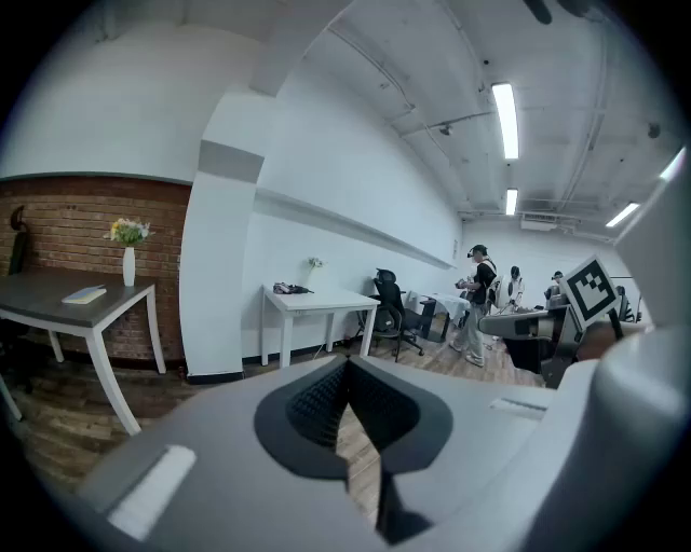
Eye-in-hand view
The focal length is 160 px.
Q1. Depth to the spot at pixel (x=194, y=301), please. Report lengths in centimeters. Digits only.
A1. 81

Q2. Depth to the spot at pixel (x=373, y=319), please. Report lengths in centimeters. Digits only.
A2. 137

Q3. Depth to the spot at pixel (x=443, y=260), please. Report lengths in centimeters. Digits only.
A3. 355

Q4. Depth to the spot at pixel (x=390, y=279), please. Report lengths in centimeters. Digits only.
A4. 183

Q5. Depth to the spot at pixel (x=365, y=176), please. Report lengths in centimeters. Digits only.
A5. 162

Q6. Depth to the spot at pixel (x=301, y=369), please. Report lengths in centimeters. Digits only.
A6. 9

